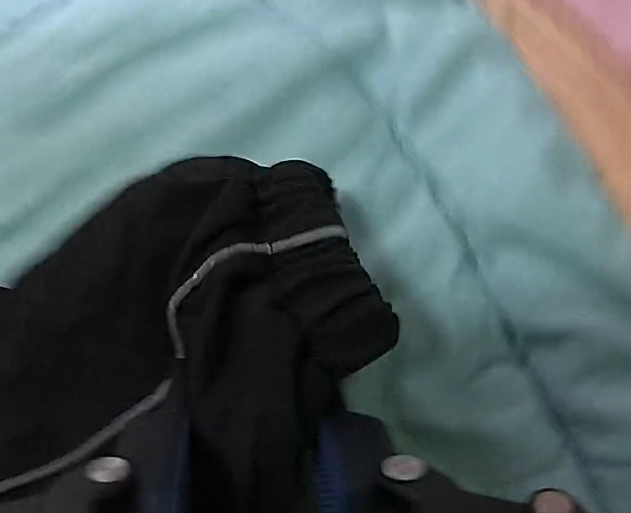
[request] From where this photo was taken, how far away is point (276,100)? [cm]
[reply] About 25.6cm
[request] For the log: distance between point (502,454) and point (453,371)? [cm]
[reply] About 3.5cm
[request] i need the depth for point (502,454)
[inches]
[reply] About 5.8in
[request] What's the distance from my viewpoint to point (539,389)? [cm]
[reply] About 15.5cm
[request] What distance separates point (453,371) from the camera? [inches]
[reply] About 6.6in
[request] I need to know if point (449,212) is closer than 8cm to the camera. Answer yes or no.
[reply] No
